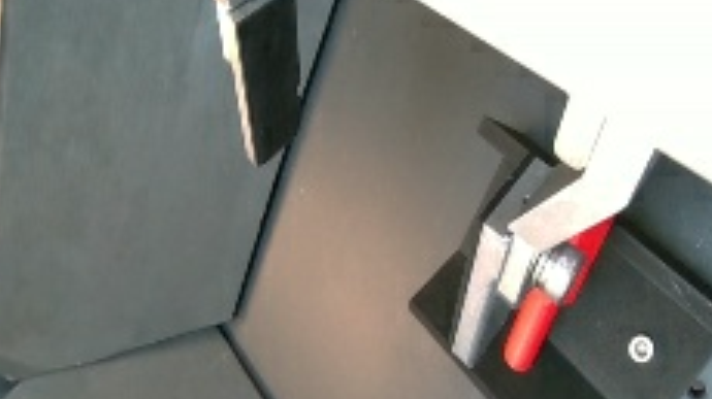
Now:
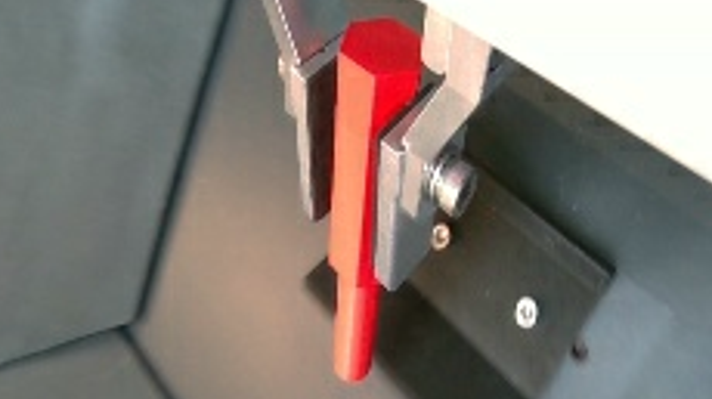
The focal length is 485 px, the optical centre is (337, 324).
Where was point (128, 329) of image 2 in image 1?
[225, 327]
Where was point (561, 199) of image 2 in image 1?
[684, 235]
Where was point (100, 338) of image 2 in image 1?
[200, 334]
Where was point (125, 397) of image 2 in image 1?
[224, 392]
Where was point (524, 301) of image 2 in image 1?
[639, 338]
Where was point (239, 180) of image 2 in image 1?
[338, 194]
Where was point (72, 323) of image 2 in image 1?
[176, 320]
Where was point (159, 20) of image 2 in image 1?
hidden
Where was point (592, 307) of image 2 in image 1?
out of view
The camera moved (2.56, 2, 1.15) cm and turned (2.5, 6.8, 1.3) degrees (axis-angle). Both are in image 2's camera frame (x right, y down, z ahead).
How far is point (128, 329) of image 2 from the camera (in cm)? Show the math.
Same point in image 1: (225, 327)
Lens distortion: small
Corrected for the turn = (225, 327) rotated by (-2.5, -6.8, -1.3) degrees = (163, 352)
Parallax in x = 163 − 128 = 35 px
Pixels from centre = 163 − 337 = -174 px
Depth = (focal length × move right − pixels from centre × move ahead) ÷ parallax = (485 × 2.56 − (-174) × 1.15) ÷ 35 = (1241.6 − (-200.1)) ÷ 35 = 1441.7 ÷ 35 = 41.2 cm
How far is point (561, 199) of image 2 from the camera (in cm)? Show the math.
Same point in image 1: (684, 235)
Lens distortion: small, but non-square pixels can throw off triangulation
Depth by eye ≈ 22.2 cm
